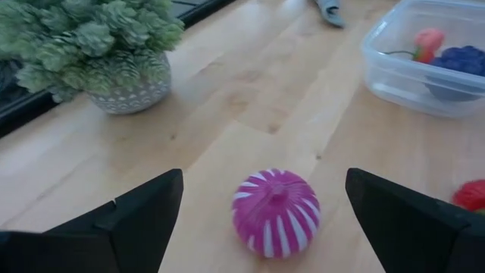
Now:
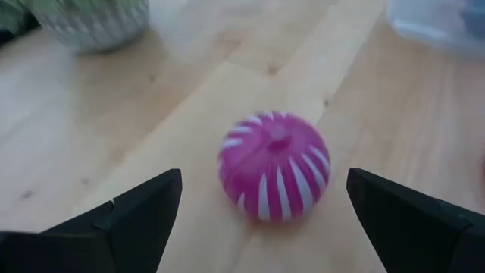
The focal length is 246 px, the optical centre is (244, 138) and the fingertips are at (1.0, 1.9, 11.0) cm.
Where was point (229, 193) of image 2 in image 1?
[241, 236]
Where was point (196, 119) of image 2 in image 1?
[211, 172]
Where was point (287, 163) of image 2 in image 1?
[285, 213]
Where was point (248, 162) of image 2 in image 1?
[255, 211]
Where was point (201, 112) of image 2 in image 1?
[215, 166]
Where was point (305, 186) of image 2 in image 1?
[300, 230]
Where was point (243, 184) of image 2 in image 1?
[252, 229]
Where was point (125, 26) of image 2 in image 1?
[153, 94]
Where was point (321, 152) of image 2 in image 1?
[312, 203]
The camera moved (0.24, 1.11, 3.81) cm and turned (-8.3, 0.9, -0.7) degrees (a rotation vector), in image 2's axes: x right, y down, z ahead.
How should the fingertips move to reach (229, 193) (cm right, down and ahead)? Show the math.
Match in image 1: (241, 236)
Lens distortion: small
With the camera's turn undone = (241, 236) rotated by (8.3, -0.9, 0.7) degrees = (236, 197)
Disparity in x = 236 - 229 = 7 px, too small to triangulate
Estimated depth ≈ 11.4 cm
Right of the camera = (x - centre x) · depth / focal length = (229 - 244) · 11.4 / 246 = -0.7 cm
Down from the camera = (y - centre y) · depth / focal length = (193 - 138) · 11.4 / 246 = 2.5 cm
From the fingertips = (right, down, depth) - fingertips = (-0.7, 2.5, 11.4) - (1.0, 1.9, 11.0) = (-1.7, 0.6, 0.4) cm
Would closing now pinch that exact spot? yes
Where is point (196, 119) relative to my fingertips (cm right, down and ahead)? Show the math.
Match in image 1: (211, 172)
Lens distortion: small
With the camera's turn undone = (211, 172) rotated by (8.3, -0.9, 0.7) degrees = (207, 136)
Disparity in y = 136 - 119 = 17 px
Pixels from centre = 136 - 138 = -2 px
Depth = (focal length · move down - pixels from centre · move ahead) / disparity = (246 · 1.11 - (-2) · 3.81) / 17 = (273.06 - (-7.62)) / 17 = 280.68 / 17 = 16.5 cm
Right of the camera = (x - centre x) · depth / focal length = (196 - 244) · 16.5 / 246 = -3.2 cm
Down from the camera = (y - centre y) · depth / focal length = (119 - 138) · 16.5 / 246 = -1.3 cm
From the fingertips = (right, down, depth) - fingertips = (-3.2, -1.3, 16.5) - (1.0, 1.9, 11.0) = (-4.2, -3.2, 5.5) cm
Would closing now pinch that exact spot? no
